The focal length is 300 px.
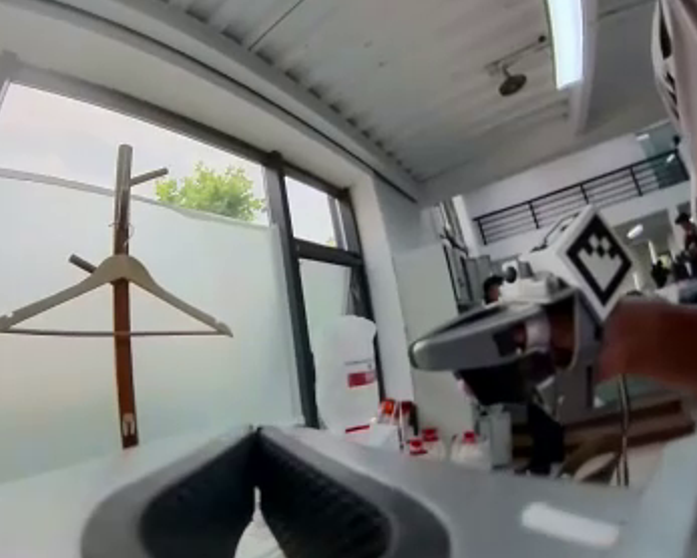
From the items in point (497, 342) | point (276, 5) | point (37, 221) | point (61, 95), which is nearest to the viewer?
point (497, 342)

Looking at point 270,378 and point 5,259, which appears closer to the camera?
point 5,259

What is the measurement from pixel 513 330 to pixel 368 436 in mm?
1142

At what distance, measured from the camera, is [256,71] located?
1.469m

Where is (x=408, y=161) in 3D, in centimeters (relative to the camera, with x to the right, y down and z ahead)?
(69.3, -125.9, 329.8)

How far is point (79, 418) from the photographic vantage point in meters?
0.765

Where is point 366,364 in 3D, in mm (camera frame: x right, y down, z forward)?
(83, 352, 1270)

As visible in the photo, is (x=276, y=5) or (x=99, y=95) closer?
(x=99, y=95)

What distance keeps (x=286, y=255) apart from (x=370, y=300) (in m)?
1.043

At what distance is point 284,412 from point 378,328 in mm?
1202

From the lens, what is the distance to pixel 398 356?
99.41 inches

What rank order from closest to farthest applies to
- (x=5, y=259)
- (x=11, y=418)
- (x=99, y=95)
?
(x=11, y=418) → (x=5, y=259) → (x=99, y=95)

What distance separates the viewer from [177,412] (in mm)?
1126

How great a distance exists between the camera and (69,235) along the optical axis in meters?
0.861

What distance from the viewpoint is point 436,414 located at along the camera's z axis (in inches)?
89.77

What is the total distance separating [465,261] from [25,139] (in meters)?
3.400

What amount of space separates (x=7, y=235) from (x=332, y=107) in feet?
7.418

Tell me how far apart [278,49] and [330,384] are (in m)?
1.865

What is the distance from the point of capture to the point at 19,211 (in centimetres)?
68.8

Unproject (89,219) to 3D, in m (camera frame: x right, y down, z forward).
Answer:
(-1.065, -0.261, 0.946)

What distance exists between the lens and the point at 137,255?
3.666 ft

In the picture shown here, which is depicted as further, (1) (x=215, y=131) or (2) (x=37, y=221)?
(1) (x=215, y=131)

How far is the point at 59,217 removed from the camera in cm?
83.0
